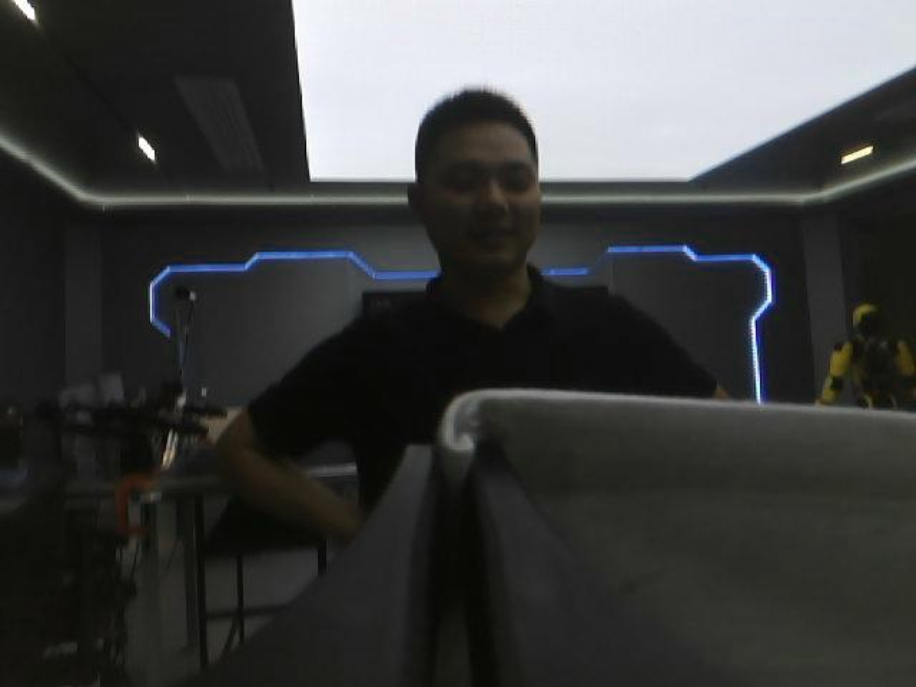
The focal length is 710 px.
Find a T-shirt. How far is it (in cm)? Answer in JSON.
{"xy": [374, 387], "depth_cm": 83.1}
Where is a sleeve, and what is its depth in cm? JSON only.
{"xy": [666, 371], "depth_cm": 89.0}
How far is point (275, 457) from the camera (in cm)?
87.1
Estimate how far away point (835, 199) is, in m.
4.297
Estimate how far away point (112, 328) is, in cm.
400.3
